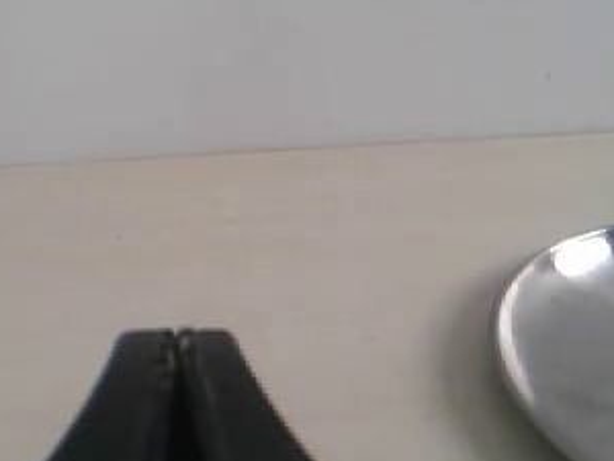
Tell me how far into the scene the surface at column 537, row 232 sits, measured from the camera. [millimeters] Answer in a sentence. The camera is separated from the surface at column 537, row 232 by 607 millimeters.
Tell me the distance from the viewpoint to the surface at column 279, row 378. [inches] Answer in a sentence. The depth of the surface at column 279, row 378 is 19.0 inches.
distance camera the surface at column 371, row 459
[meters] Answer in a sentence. The distance from the camera to the surface at column 371, row 459 is 0.435 meters.
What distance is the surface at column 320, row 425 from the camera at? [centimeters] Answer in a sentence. In this image, the depth of the surface at column 320, row 425 is roughly 45.4 centimeters.
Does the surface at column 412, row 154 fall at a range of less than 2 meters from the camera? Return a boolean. True
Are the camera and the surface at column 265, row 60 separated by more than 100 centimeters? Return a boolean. False
